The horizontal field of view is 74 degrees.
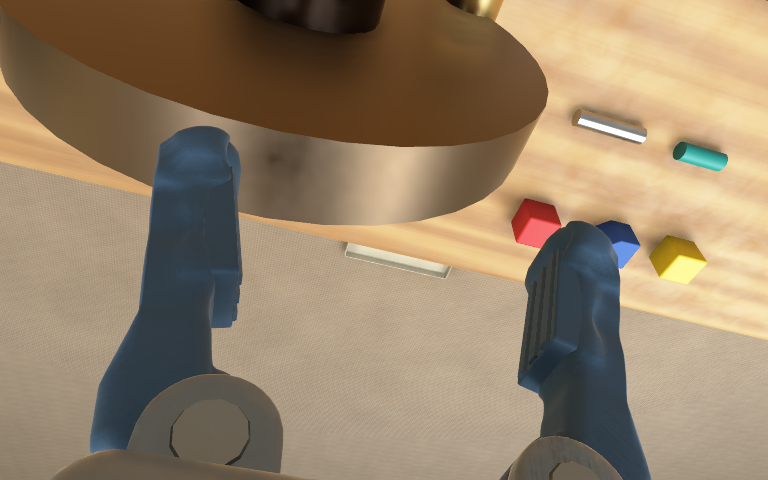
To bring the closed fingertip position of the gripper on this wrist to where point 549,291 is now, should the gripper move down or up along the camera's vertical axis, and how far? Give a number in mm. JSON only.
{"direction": "down", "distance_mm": 18}

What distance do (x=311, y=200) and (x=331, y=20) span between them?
0.270 ft

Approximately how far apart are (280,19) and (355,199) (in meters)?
0.08

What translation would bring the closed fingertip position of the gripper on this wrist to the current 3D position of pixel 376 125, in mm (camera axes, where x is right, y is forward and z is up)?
(-5, 27, 27)

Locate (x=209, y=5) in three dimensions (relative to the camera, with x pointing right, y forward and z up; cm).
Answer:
(-6.2, 18.2, 8.4)

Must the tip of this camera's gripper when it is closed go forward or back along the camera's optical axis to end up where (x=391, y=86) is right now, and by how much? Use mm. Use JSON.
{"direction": "forward", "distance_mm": 50}

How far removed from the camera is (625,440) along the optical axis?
81mm

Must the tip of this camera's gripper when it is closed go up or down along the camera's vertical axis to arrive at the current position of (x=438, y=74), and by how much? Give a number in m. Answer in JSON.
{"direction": "up", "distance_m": 0.056}

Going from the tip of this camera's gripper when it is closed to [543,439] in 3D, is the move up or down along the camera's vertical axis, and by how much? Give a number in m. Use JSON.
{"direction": "down", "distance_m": 0.036}

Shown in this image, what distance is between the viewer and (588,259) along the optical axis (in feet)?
0.36

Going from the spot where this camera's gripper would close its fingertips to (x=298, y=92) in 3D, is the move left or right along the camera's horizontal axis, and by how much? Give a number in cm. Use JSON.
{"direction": "left", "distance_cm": 2.8}

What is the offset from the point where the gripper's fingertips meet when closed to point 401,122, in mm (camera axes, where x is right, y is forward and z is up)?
(3, 32, 29)

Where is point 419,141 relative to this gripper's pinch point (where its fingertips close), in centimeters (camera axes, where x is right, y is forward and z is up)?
(0.8, 2.7, 2.2)

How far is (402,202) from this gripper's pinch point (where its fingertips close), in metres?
0.04

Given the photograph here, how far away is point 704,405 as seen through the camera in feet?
7.34

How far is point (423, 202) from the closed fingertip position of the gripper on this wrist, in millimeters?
44

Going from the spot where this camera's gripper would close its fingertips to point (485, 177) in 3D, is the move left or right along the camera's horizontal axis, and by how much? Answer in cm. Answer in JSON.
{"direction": "right", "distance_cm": 3.3}

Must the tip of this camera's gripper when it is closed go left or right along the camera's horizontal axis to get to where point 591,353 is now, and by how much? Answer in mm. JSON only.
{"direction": "right", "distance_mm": 35}

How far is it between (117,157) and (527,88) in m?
0.15

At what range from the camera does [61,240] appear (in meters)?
1.73
